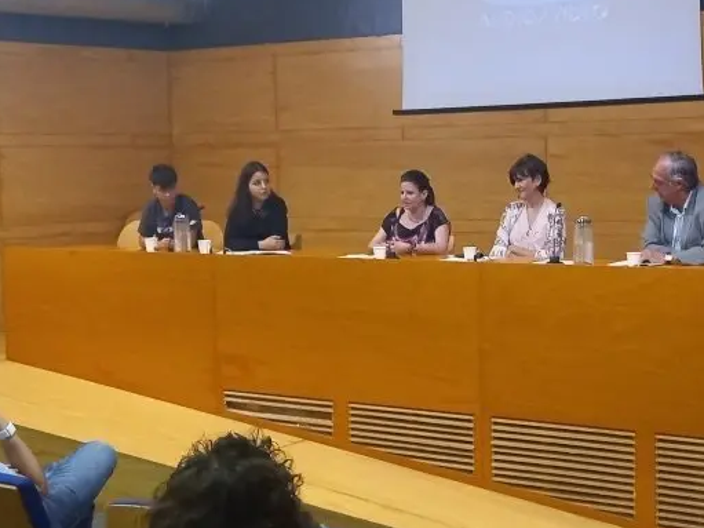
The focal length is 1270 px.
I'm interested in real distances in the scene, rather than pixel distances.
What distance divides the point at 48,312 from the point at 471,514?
9.24ft

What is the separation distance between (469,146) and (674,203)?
3.07 metres

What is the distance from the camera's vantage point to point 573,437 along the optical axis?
524 cm

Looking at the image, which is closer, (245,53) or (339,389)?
(339,389)

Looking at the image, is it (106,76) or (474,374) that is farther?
(106,76)

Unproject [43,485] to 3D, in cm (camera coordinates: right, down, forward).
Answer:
(-83, 59, 346)

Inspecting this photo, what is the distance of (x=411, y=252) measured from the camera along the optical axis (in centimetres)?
599

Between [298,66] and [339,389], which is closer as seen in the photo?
[339,389]

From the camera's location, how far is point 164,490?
2023 millimetres

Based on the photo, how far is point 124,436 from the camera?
18.7ft

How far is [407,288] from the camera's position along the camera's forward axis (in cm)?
561

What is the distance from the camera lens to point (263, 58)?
9.29 m

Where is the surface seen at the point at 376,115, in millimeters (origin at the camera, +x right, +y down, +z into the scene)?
(171, -1027, 8762)

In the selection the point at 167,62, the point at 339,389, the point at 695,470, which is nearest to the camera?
the point at 695,470

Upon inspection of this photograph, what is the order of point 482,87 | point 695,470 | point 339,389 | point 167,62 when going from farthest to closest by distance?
point 167,62 → point 482,87 → point 339,389 → point 695,470

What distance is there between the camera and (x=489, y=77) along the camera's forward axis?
8168 millimetres

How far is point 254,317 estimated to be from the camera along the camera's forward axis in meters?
6.07

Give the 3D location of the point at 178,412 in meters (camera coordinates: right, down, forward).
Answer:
(-0.83, 0.71, 6.16)

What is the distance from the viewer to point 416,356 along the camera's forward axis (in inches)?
221

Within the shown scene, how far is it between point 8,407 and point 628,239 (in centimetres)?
374

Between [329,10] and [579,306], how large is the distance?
4443 mm

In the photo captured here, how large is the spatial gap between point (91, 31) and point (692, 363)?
5740mm

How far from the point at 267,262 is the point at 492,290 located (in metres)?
1.17
